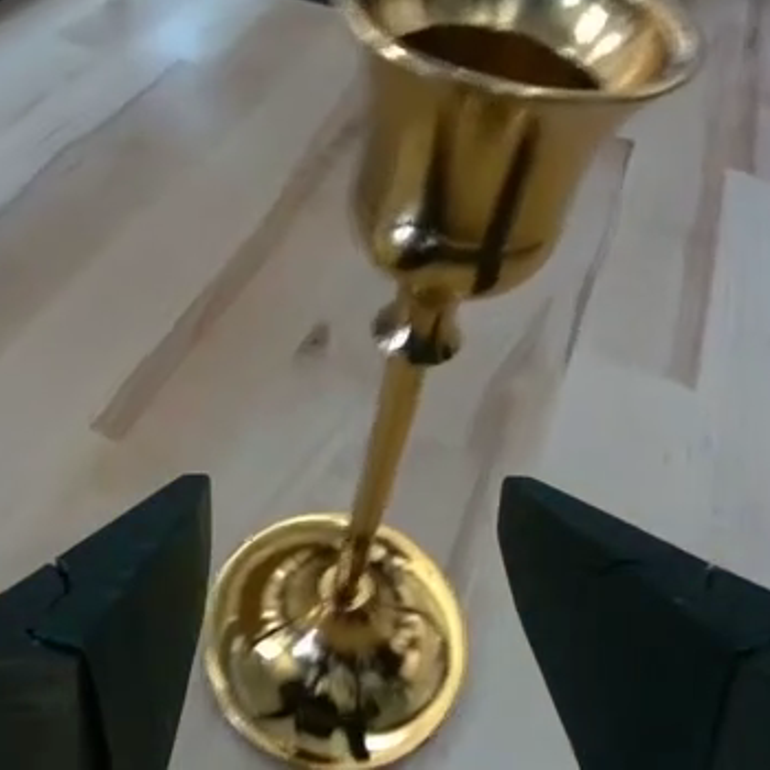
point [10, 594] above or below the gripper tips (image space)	below
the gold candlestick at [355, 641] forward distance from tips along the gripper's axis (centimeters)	4.6
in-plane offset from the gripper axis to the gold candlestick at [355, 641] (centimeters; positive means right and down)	[0.5, 6.4]
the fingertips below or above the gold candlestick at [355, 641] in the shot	above
